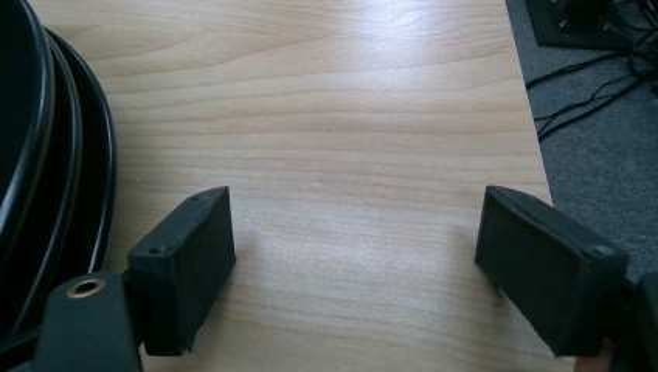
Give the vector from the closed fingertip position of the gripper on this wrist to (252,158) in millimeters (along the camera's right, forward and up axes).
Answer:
(-36, 10, 16)

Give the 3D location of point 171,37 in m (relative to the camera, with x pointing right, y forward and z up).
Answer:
(-0.074, 0.157, 0.069)

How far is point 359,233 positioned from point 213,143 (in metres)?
0.064

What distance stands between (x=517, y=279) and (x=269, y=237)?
69mm

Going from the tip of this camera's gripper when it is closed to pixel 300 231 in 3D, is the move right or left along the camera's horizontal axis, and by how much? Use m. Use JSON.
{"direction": "left", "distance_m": 0.018}

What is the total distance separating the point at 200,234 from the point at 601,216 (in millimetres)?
1033

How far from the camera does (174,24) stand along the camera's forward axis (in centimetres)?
16.2

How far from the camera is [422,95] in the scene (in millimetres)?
135

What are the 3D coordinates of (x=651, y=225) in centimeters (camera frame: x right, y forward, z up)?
(78.1, 81.2, -9.7)

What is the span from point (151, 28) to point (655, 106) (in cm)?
135.0

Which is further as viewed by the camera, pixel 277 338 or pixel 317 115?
pixel 317 115

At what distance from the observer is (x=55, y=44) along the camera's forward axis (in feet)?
0.328

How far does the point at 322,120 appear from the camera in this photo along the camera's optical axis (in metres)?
0.130

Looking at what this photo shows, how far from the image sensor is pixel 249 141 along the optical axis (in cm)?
12.6

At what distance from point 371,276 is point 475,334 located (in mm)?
32

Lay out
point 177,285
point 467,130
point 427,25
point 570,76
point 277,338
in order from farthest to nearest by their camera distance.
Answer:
point 570,76
point 427,25
point 467,130
point 277,338
point 177,285

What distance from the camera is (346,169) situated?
11.9 centimetres

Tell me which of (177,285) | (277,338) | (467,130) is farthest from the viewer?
(467,130)

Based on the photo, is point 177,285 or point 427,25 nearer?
point 177,285

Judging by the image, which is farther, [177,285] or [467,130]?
[467,130]

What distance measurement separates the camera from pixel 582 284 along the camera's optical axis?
5.8cm

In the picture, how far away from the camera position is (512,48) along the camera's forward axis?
148 millimetres

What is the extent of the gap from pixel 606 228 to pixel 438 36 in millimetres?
924

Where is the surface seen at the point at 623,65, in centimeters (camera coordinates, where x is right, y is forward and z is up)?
(94.6, 107.6, 38.5)

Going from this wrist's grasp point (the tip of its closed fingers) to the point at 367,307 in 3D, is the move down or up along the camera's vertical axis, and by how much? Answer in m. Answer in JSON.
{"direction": "down", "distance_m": 0.028}

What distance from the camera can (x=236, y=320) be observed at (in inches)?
3.74

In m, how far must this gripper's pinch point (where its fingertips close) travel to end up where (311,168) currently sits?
0.021
